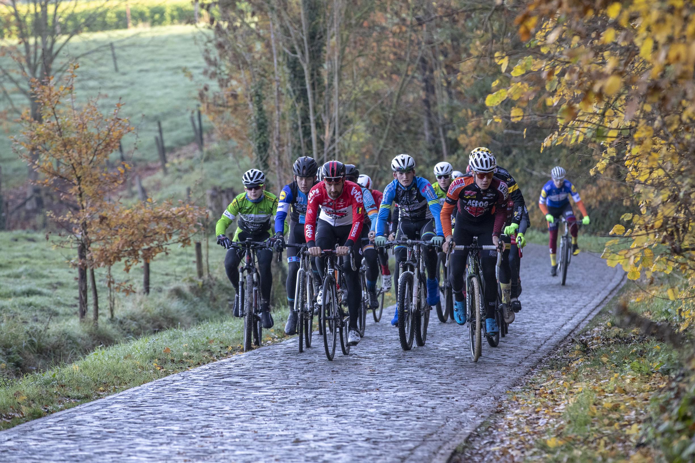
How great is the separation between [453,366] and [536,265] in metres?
23.7

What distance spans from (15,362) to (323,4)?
17.2m

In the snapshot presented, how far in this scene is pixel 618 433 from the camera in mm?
9922

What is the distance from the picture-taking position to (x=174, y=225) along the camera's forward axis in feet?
89.2

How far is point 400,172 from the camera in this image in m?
20.2

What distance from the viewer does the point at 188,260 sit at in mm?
49062

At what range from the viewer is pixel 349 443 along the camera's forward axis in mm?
10664

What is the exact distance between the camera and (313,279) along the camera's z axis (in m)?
18.1

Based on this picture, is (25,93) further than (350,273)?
Yes

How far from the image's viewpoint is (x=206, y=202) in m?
47.8

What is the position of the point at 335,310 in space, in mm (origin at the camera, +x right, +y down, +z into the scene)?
(-140, 954, 17500)

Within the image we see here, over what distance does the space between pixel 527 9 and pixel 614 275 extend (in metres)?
26.5

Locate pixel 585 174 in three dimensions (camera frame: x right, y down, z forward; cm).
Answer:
(241, -58, 1473)

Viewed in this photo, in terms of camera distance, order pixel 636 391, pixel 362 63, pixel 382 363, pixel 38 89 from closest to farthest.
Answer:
1. pixel 636 391
2. pixel 382 363
3. pixel 38 89
4. pixel 362 63

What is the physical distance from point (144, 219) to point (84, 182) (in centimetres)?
128

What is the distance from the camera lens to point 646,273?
16.4 meters

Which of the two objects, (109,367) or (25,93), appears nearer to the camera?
(109,367)

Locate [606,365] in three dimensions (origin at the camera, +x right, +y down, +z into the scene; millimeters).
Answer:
(2643, 1363, 14867)

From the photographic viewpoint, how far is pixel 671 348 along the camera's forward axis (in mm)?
13992

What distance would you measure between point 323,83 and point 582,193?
1943 cm

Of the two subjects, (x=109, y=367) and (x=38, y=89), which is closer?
(x=109, y=367)

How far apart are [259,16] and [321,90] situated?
301cm

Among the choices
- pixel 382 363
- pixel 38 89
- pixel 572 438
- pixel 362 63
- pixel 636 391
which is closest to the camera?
pixel 572 438
